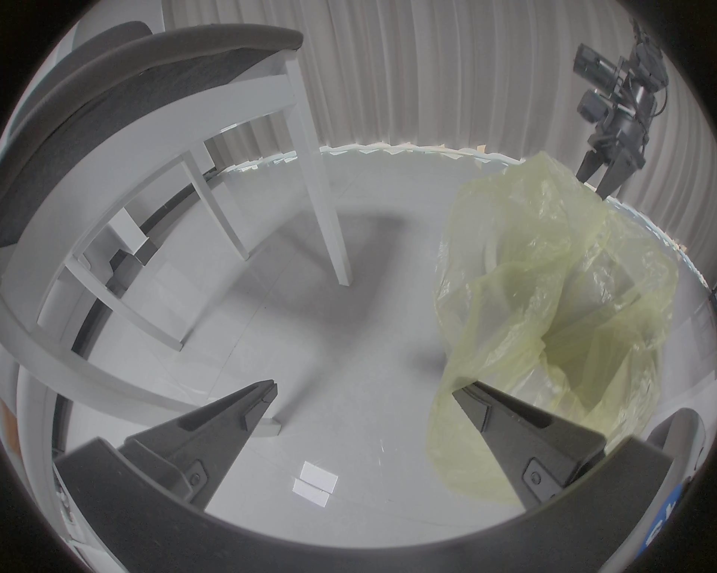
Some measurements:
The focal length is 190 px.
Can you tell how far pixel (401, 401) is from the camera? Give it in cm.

28.7 cm

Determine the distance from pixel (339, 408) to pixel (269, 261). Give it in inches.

17.4 in

